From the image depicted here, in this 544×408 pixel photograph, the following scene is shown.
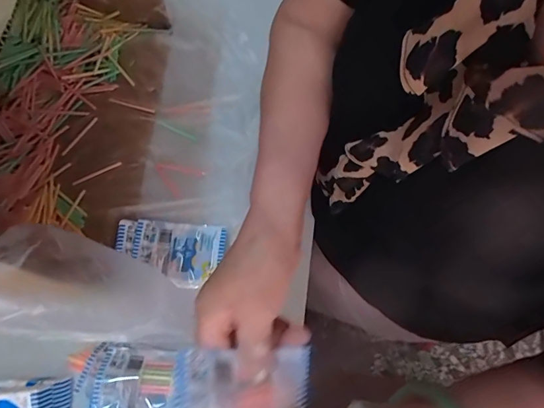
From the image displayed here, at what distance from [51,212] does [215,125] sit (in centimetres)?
22.1

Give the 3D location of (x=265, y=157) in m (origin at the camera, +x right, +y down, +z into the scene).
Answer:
(-0.006, -0.040, 0.319)

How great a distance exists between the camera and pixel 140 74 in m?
0.48

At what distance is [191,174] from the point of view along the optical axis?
453 millimetres

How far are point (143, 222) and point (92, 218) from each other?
0.200 feet

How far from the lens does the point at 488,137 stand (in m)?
0.22

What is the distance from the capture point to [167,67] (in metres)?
0.49

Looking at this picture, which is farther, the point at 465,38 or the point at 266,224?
the point at 266,224

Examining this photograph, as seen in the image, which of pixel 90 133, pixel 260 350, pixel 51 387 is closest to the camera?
pixel 260 350

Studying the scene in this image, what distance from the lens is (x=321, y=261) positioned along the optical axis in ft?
1.53

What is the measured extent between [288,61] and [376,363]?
2.993ft

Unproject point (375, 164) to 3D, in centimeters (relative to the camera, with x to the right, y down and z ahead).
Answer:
(8.1, -3.2, 29.8)

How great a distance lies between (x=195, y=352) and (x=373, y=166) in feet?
0.64

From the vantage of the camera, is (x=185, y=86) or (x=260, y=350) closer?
(x=260, y=350)

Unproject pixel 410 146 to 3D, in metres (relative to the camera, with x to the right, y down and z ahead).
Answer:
(0.093, -0.039, 0.256)

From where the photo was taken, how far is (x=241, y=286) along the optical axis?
0.25 metres

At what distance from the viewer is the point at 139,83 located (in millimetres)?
482

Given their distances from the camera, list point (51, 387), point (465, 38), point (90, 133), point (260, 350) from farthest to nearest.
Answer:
point (90, 133)
point (51, 387)
point (260, 350)
point (465, 38)

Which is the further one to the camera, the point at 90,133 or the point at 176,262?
the point at 90,133

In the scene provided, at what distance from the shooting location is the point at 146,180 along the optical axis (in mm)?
446

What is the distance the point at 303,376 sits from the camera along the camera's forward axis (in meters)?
0.29

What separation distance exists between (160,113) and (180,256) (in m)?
0.19

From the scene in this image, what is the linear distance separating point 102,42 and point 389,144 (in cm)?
41.5
